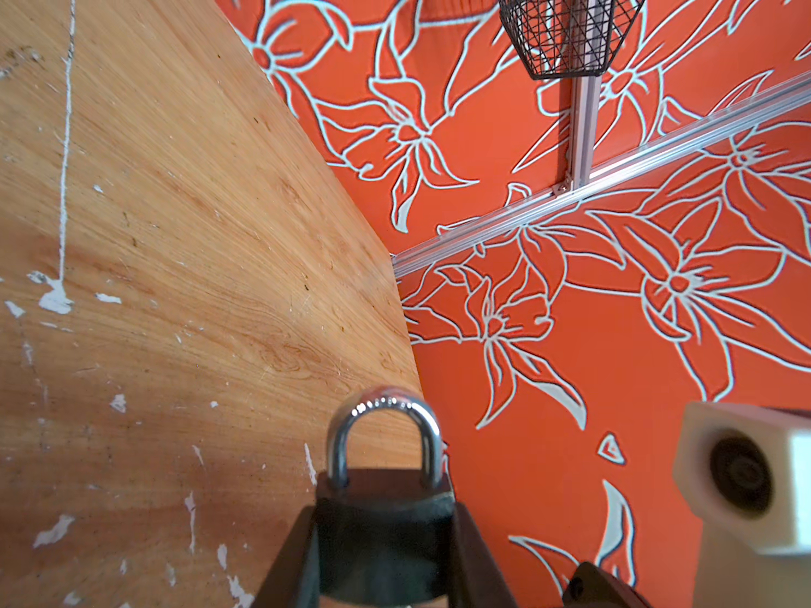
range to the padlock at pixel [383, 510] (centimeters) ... 8.0
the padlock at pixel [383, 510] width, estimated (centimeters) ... 3.2
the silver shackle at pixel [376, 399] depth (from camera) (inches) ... 3.2
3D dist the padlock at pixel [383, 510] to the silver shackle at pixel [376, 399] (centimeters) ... 2.3
